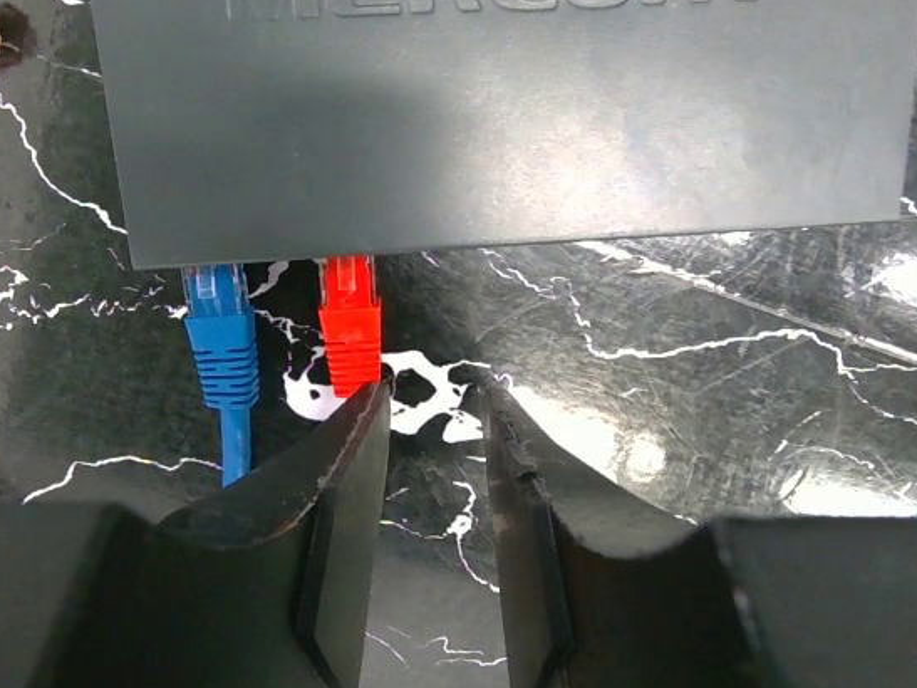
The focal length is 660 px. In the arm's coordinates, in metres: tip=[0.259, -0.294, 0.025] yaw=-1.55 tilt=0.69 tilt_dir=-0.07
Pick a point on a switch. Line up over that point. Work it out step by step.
Switch: pixel (507, 83)
Spot straight below the gripper: (429, 389)
Offset right in the picture ≈ 0.012 m
Offset up in the picture ≈ 0.069 m
Picture right, in the arm's axes = (cos(yaw), sin(yaw)) = (cos(-1.55), sin(-1.55)) = (0.021, -1.000)
Picture up, in the arm's axes = (-sin(yaw), cos(yaw)) = (1.000, 0.021)
Move = offset right × picture right + offset up × picture up = 0.012 × (0.021, -1.000) + 0.069 × (1.000, 0.021) = (0.069, -0.011) m
New position = tip + move = (0.259, -0.294) + (0.069, -0.011) = (0.328, -0.305) m
Length of the move = √(0.069² + (-0.011)²) = 0.070 m
Lined up to begin with (within 0.02 m)? 0.070 ≥ 0.02, so no
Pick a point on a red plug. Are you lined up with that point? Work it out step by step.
Red plug: pixel (347, 326)
Spot straight below the gripper: (429, 389)
Offset right in the picture ≈ -0.019 m
Offset up in the picture ≈ 0.018 m
Picture right, in the arm's axes = (cos(yaw), sin(yaw)) = (cos(-1.55), sin(-1.55)) = (0.021, -1.000)
Picture up, in the arm's axes = (-sin(yaw), cos(yaw)) = (1.000, 0.021)
Move = offset right × picture right + offset up × picture up = -0.019 × (0.021, -1.000) + 0.018 × (1.000, 0.021) = (0.018, 0.019) m
New position = tip + move = (0.259, -0.294) + (0.018, 0.019) = (0.277, -0.275) m
Length of the move = √(0.018² + 0.019²) = 0.026 m
Lined up (within 0.02 m)? 0.026 ≥ 0.02, so no
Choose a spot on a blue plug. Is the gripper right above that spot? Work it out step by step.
Blue plug: pixel (218, 334)
Spot straight below the gripper: (429, 389)
Offset right in the picture ≈ -0.048 m
Offset up in the picture ≈ 0.017 m
Picture right, in the arm's axes = (cos(yaw), sin(yaw)) = (cos(-1.55), sin(-1.55)) = (0.021, -1.000)
Picture up, in the arm's axes = (-sin(yaw), cos(yaw)) = (1.000, 0.021)
Move = offset right × picture right + offset up × picture up = -0.048 × (0.021, -1.000) + 0.017 × (1.000, 0.021) = (0.016, 0.048) m
New position = tip + move = (0.259, -0.294) + (0.016, 0.048) = (0.275, -0.246) m
Length of the move = √(0.016² + 0.048²) = 0.051 m
Lined up (within 0.02 m)? 0.051 ≥ 0.02, so no
